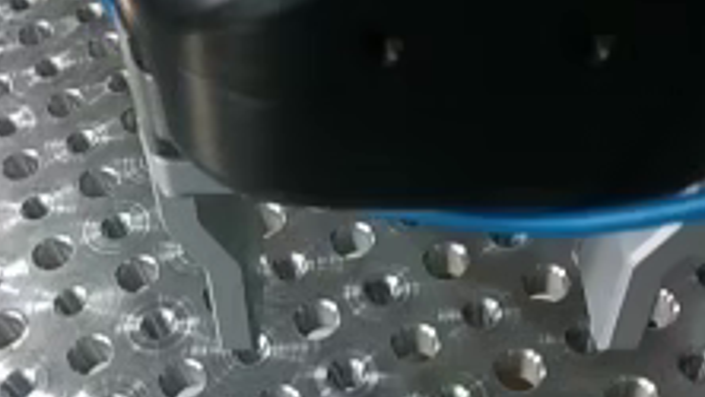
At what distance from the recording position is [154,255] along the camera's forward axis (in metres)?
0.202

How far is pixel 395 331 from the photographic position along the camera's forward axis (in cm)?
18.3

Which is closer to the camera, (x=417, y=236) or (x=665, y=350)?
(x=665, y=350)

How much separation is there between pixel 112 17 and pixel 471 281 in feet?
0.386

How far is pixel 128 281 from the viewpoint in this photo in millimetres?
201

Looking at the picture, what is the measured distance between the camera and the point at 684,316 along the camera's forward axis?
0.178 meters

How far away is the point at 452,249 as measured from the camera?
7.64 inches

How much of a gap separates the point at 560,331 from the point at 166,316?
0.077 meters

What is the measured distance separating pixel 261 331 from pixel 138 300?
0.028m

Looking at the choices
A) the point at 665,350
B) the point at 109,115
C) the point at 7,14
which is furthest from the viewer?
the point at 7,14

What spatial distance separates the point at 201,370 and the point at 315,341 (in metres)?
0.023

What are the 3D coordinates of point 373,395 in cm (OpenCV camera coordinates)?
(0.4, 3.6, 17.5)

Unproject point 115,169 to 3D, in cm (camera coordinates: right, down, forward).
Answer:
(-5.3, -0.6, 21.8)

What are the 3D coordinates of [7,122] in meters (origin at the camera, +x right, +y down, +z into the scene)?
(-0.082, -0.018, 0.232)

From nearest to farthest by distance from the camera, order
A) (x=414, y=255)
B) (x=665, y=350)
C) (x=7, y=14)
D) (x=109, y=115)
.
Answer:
(x=665, y=350) → (x=414, y=255) → (x=109, y=115) → (x=7, y=14)

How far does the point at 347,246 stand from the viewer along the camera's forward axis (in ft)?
0.654

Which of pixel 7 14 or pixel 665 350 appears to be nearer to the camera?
pixel 665 350

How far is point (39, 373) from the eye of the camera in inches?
7.33

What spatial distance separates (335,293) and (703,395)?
0.232 ft

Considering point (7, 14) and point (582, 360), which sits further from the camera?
point (7, 14)

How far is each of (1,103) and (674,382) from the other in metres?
0.166

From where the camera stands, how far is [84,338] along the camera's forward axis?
0.191 m

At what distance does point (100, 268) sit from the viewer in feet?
0.660
